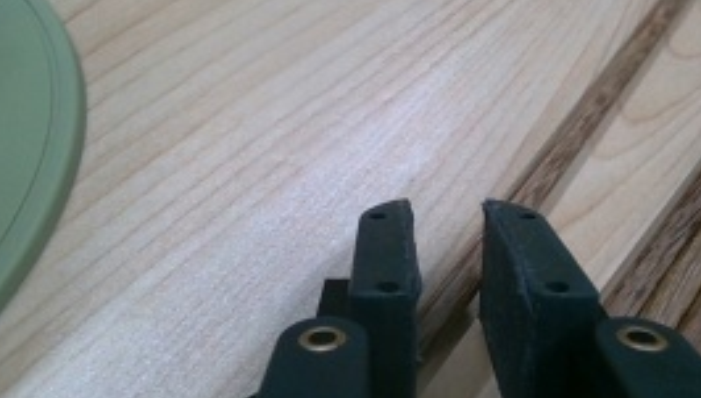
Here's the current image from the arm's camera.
- more remote of the point at 557,333 and the single brown chopstick at 646,48: the single brown chopstick at 646,48
- sensor-to-point at 243,114 distance: 13.8 cm
- distance from camera to the point at 225,122: 13.6 cm
- the point at 686,164 depth value: 13.1 cm
- distance from camera to the point at 604,77: 14.5 cm
- nearer item, the point at 193,46 vs the point at 615,201: the point at 615,201
- 3D distance between the point at 604,77 and the single brown chopstick at 646,48: 1.8 cm
